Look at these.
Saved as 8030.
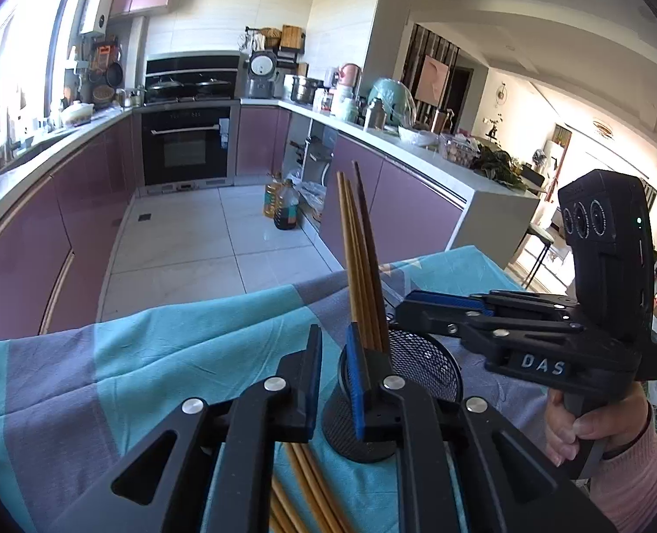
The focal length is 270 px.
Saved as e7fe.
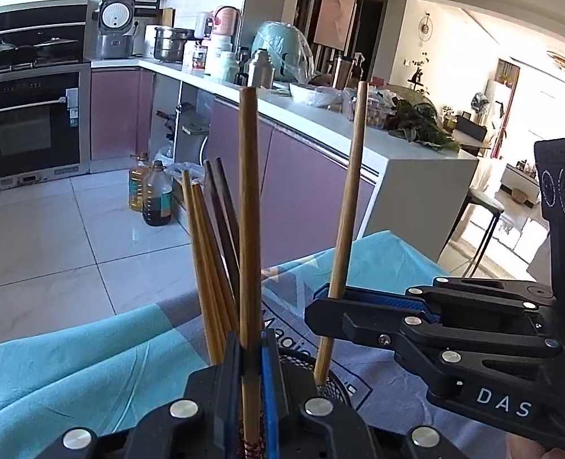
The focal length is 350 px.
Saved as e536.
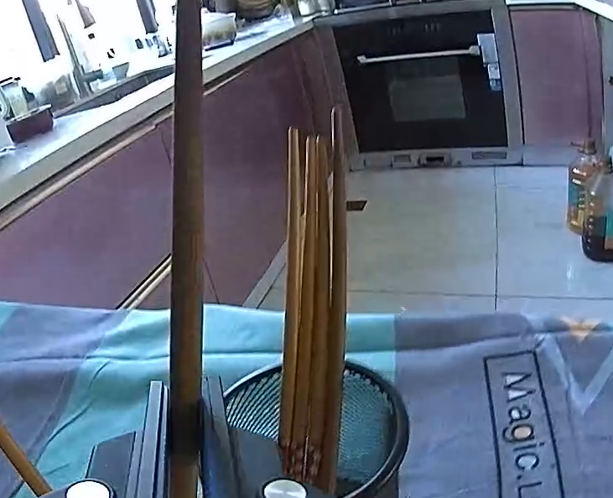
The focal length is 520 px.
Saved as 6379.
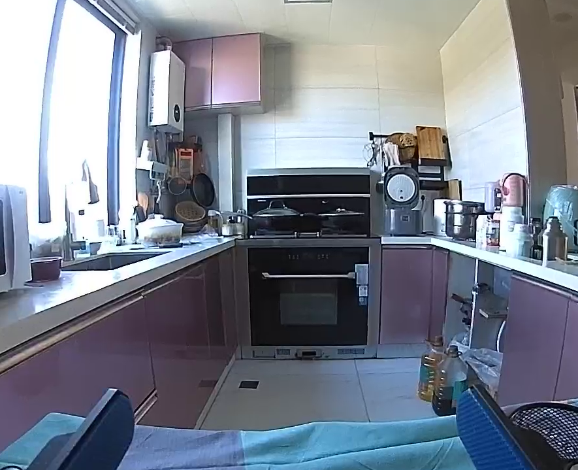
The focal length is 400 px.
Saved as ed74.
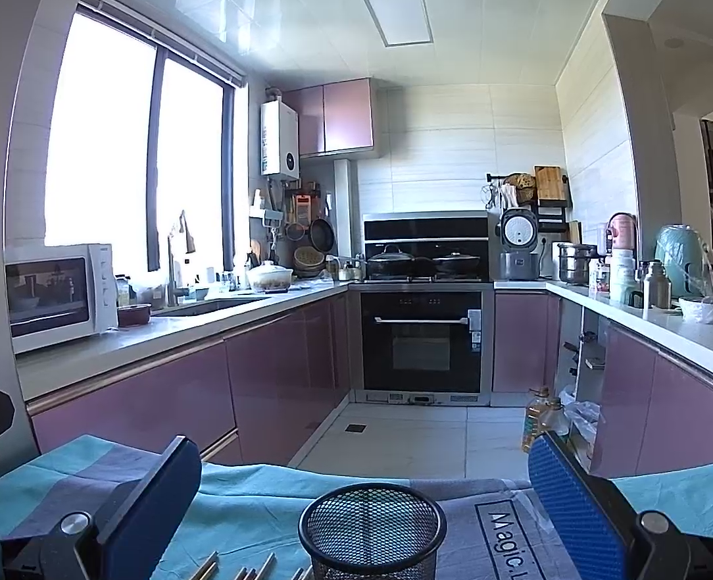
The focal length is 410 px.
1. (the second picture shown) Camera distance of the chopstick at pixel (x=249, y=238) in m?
0.12 m
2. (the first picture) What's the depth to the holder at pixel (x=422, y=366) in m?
0.18 m
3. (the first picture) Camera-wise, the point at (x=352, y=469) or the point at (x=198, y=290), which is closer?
the point at (x=352, y=469)
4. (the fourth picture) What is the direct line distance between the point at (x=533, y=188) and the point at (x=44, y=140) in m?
2.30 m
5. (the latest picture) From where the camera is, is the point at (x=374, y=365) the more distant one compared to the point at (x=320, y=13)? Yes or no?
yes
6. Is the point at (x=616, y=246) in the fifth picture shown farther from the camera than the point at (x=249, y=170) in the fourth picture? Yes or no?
no
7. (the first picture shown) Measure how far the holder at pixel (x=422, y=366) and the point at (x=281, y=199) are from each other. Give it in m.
1.67 m
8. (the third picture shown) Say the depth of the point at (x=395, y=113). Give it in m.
2.40 m
